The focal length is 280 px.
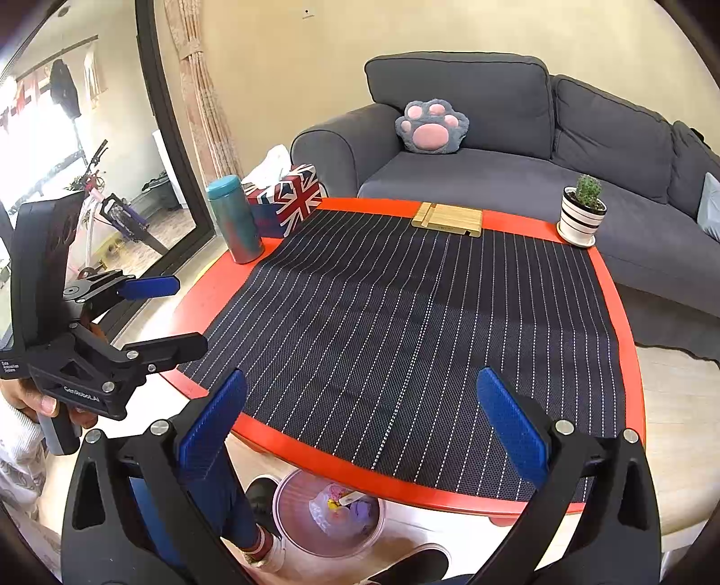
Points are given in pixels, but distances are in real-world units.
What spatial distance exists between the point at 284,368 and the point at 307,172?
1.374 ft

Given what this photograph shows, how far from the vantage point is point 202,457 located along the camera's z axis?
62 millimetres

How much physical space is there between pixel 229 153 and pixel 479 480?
160.9cm

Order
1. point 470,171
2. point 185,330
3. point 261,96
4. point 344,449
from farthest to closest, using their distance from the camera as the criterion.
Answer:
1. point 261,96
2. point 470,171
3. point 185,330
4. point 344,449

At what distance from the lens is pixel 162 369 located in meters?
0.122

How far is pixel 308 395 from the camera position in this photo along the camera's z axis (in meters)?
0.284

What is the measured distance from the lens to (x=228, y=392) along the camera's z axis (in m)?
0.087

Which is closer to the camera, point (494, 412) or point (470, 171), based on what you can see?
point (494, 412)

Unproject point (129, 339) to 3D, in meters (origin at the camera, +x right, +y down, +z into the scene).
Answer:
(-1.176, 0.248, 1.042)

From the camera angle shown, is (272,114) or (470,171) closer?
(470,171)

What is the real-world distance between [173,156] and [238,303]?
1.421 meters

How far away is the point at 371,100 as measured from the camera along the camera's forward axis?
1047 mm

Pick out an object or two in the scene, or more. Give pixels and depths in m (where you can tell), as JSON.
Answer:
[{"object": "bin", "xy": [288, 531]}, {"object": "striped mat", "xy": [405, 324], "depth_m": 0.336}]

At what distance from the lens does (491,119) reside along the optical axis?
84.3cm

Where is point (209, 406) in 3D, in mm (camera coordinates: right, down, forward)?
(-48, 37, 74)

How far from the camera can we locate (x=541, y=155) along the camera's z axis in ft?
2.870

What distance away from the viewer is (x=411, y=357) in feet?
0.997

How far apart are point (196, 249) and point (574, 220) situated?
5.883 ft
